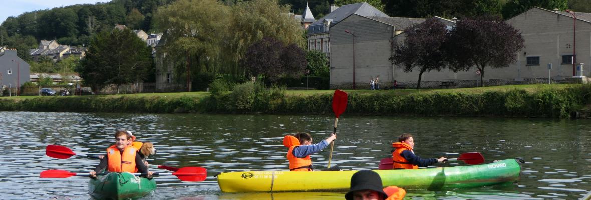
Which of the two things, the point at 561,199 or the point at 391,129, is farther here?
the point at 391,129

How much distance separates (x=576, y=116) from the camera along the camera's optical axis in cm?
4325

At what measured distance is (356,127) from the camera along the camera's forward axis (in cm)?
3791

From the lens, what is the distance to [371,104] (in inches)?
2063

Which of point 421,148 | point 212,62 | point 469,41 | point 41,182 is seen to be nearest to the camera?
point 41,182

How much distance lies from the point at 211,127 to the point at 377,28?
114 feet

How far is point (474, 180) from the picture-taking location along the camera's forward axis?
15.8 metres

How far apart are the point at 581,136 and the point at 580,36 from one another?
2938 centimetres

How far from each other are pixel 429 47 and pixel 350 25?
1825 centimetres

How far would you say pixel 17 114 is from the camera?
64812 millimetres

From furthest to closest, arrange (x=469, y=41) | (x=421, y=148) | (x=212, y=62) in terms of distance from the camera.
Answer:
1. (x=212, y=62)
2. (x=469, y=41)
3. (x=421, y=148)

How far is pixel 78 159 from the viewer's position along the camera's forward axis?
74.4ft

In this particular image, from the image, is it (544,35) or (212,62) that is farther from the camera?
(212,62)

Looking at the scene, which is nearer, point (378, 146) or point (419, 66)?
point (378, 146)

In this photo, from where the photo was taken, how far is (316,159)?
22234mm

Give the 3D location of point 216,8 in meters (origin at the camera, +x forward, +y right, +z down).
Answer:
(78.38, -9.06, -10.49)

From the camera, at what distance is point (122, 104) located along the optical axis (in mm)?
68562

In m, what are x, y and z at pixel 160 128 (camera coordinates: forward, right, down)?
(39.69, -7.83, 1.67)

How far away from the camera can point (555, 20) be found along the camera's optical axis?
189ft

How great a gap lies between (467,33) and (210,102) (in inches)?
896

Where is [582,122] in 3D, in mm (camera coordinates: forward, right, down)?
(39750, 16605, 1291)

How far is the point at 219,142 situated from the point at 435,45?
31471 millimetres

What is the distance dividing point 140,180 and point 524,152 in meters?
14.7
